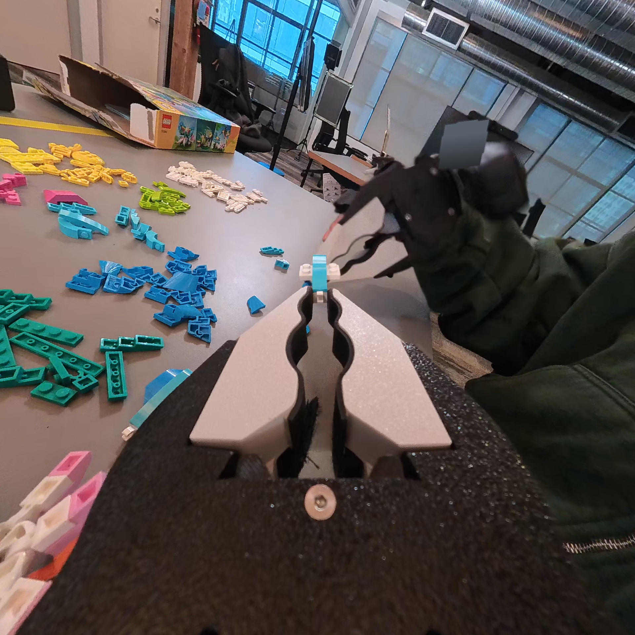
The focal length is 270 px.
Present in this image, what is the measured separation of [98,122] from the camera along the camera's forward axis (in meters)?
0.41

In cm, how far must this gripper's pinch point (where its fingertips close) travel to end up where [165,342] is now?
11.5

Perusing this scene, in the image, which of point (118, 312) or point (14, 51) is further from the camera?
point (14, 51)

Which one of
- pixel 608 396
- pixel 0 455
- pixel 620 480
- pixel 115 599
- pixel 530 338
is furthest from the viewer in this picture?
pixel 530 338

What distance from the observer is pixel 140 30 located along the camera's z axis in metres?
3.45

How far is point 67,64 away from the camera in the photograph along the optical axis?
435 millimetres

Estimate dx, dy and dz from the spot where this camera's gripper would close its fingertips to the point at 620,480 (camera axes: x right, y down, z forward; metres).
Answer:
(0.200, 0.123, 0.024)

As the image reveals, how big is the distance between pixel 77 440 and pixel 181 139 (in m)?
0.56

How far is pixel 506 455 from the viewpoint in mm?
62

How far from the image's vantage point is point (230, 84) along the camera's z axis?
2.03 meters

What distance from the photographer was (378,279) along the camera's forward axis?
0.44m

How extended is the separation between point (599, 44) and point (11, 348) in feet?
19.54

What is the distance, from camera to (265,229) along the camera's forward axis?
15.82 inches

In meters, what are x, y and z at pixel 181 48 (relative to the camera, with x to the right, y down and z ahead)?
(-1.362, -2.696, 2.673)

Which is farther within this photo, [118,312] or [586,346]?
[586,346]

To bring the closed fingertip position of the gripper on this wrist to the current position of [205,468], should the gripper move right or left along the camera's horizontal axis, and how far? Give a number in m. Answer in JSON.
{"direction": "left", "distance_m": 0.025}

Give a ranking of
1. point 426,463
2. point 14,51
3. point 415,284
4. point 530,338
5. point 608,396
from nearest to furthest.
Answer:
point 426,463, point 608,396, point 530,338, point 415,284, point 14,51

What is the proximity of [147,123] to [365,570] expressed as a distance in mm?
612

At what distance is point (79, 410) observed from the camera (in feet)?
0.44

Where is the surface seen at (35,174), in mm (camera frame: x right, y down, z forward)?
(-283, -144, 268)

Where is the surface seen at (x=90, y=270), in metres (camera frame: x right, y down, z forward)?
(-0.174, -0.036, 0.205)

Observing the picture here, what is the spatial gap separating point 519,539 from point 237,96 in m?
2.85

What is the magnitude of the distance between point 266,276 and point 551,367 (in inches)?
12.00

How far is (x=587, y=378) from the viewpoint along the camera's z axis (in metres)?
0.22

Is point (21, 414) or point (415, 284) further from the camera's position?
point (415, 284)

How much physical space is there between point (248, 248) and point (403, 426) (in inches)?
12.17

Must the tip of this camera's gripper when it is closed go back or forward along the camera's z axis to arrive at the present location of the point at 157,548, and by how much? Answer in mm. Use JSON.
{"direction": "back", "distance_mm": 108}
